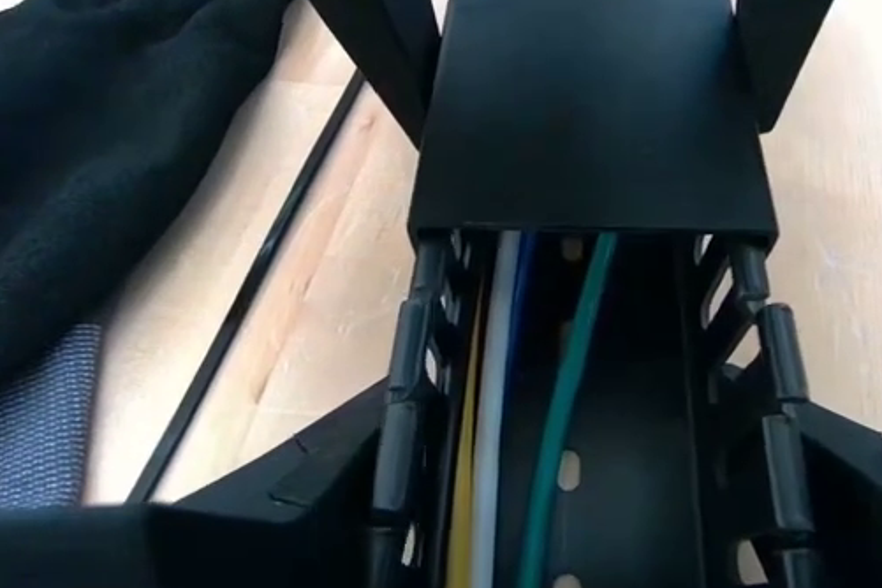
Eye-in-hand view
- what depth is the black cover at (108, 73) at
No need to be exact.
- 16 centimetres.
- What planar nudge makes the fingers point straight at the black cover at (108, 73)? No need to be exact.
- Left 12 centimetres, up 6 centimetres.
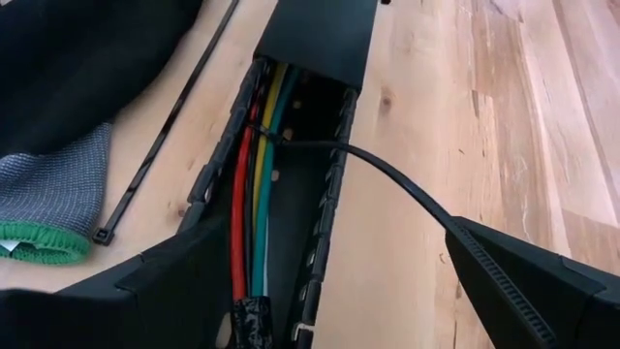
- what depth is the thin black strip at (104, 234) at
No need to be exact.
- 13 centimetres.
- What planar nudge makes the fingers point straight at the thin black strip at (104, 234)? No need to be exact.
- Left 10 centimetres, down 1 centimetre.
